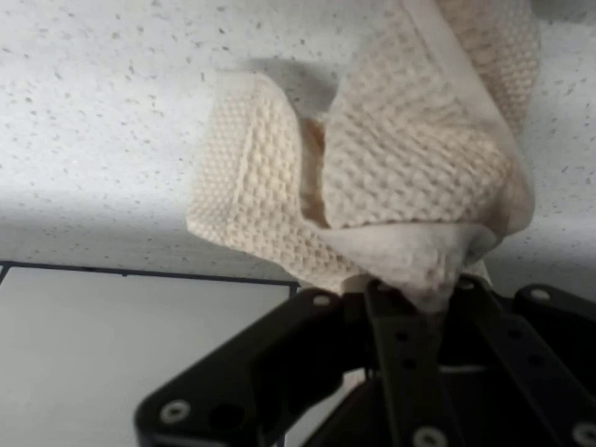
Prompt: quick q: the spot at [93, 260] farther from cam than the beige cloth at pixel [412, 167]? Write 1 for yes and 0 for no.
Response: 1

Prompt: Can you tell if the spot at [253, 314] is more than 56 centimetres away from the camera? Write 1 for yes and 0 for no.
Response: 0

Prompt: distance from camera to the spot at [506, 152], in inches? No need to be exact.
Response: 5 inches.

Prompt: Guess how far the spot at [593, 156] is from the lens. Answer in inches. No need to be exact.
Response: 8 inches.

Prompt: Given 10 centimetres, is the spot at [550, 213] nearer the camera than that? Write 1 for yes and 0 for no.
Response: 0

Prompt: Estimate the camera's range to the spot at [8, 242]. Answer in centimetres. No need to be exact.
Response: 31 centimetres.

